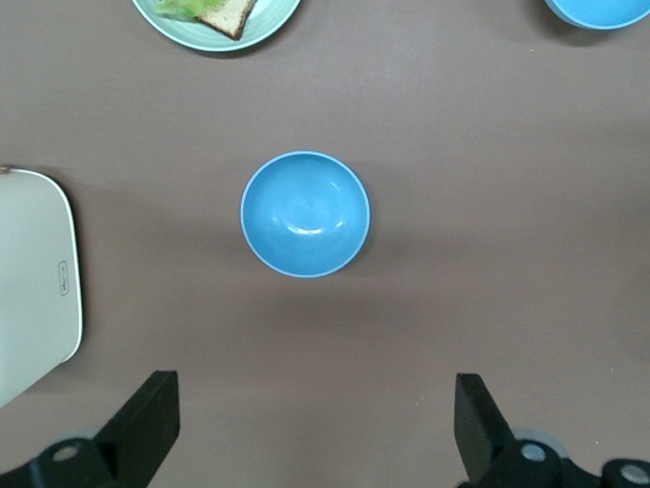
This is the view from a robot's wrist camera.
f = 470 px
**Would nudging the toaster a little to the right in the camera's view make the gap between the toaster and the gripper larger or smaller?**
smaller

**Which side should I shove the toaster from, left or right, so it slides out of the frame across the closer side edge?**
right

